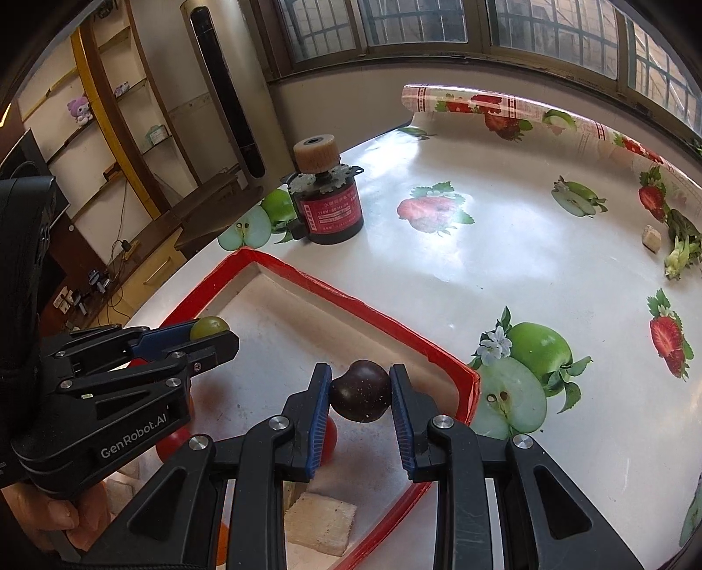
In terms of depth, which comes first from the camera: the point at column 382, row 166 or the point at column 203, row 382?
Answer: The point at column 203, row 382 sits closer.
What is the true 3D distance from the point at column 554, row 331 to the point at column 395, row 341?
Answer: It's about 112 mm.
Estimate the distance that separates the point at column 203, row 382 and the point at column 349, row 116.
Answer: That's roughly 1605 mm.
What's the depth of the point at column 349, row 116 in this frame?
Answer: The point at column 349, row 116 sits about 1302 mm away.
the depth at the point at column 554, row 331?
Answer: About 147 mm.
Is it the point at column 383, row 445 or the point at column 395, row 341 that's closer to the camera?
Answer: The point at column 383, row 445 is in front.
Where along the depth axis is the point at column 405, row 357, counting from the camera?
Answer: Approximately 154 mm.
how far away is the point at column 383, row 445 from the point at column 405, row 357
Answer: Roughly 52 mm.
